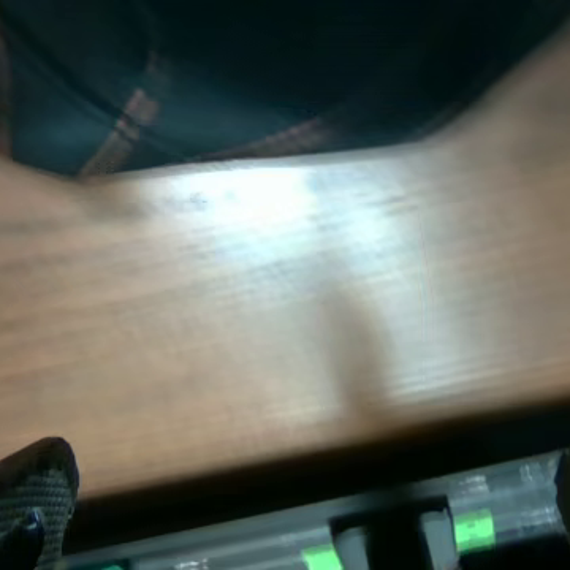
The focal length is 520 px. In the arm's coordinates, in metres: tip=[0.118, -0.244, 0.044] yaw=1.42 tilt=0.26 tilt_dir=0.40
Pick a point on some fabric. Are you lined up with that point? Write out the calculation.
Fabric: pixel (100, 87)
Where the gripper would land: (289, 285)
Error right in the picture ~ -0.035 m
Error up in the picture ~ 0.052 m
Picture right, in the arm's axes = (cos(yaw), sin(yaw)) = (cos(1.42), sin(1.42)) = (0.150, 0.989)
Picture up, in the arm's axes = (-sin(yaw), cos(yaw)) = (-0.989, 0.150)
Move = error right * picture right + error up * picture up = -0.035 * (0.150, 0.989) + 0.052 * (-0.989, 0.150) = (-0.057, -0.027) m
Goal = tip + move = (0.118, -0.244) + (-0.057, -0.027) = (0.061, -0.271) m
Distance to move = sqrt((-0.057)**2 + (-0.027)**2) = 0.063 m
Lined up (within 0.02 m)? 0.063 >= 0.02, so no
